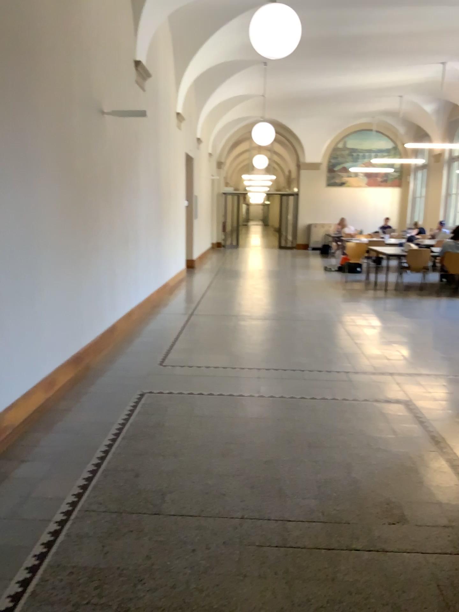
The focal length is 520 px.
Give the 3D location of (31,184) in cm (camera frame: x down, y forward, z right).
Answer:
(-77, 345, -132)

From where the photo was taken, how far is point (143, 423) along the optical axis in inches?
139

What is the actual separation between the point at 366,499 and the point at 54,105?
3414mm

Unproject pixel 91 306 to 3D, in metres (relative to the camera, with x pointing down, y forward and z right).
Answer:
(0.06, 4.85, -1.30)

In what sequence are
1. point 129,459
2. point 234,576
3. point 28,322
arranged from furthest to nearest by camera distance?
point 28,322 > point 129,459 > point 234,576

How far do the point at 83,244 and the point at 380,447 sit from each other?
2969 mm

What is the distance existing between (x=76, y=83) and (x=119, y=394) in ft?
8.53

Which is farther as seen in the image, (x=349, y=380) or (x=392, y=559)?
(x=349, y=380)

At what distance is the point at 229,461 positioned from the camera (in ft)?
9.91

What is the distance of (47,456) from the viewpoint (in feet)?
9.91

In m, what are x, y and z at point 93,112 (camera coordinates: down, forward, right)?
(-1.72, 4.73, -1.24)

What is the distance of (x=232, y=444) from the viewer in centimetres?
323

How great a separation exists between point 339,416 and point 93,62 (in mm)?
3792

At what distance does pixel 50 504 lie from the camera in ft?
8.36

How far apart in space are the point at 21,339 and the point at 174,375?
1.52m

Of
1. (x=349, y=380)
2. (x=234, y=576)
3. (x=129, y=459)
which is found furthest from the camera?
(x=349, y=380)

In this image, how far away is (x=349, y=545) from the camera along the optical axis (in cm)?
230

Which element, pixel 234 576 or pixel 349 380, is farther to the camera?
pixel 349 380

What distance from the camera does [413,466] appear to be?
118 inches

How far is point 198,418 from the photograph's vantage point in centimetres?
363

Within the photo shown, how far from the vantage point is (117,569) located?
2111mm

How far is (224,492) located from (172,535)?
17.0 inches
